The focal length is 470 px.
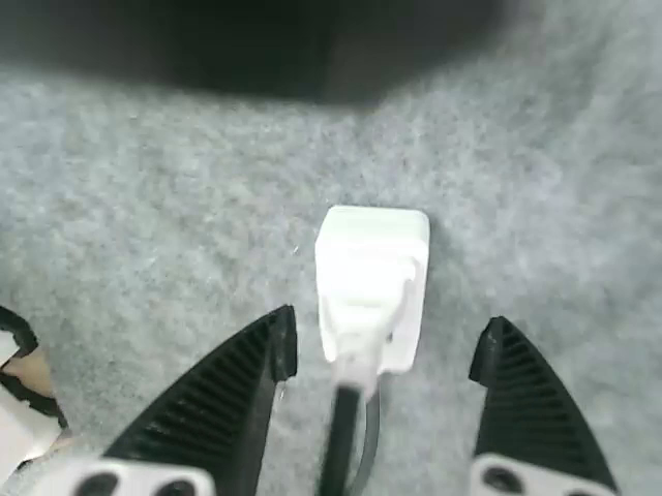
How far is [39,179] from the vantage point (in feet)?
0.509

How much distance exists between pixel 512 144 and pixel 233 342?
0.281 feet

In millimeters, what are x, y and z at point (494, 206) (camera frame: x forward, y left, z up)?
(131, -43, 12)

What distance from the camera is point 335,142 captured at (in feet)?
0.425

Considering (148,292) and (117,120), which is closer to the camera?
(117,120)

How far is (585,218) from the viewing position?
128mm

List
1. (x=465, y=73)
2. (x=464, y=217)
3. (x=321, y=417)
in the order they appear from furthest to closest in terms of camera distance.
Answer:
(x=321, y=417)
(x=464, y=217)
(x=465, y=73)

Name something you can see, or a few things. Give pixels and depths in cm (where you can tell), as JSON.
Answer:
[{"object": "white outlet block", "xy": [371, 258], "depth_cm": 12.3}, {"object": "white plug", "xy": [363, 330]}, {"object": "dark cord", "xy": [337, 434]}]

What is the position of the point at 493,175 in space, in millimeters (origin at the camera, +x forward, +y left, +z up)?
(126, -41, 20)

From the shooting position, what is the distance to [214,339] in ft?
0.591

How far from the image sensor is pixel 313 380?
183mm

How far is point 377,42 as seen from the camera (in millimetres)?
114

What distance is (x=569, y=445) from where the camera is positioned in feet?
0.272

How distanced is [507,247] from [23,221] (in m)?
0.165

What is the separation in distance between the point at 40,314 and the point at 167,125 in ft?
0.361

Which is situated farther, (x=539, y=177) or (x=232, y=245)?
(x=232, y=245)

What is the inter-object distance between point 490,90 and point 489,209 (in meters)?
0.033

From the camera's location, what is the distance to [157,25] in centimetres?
12.1
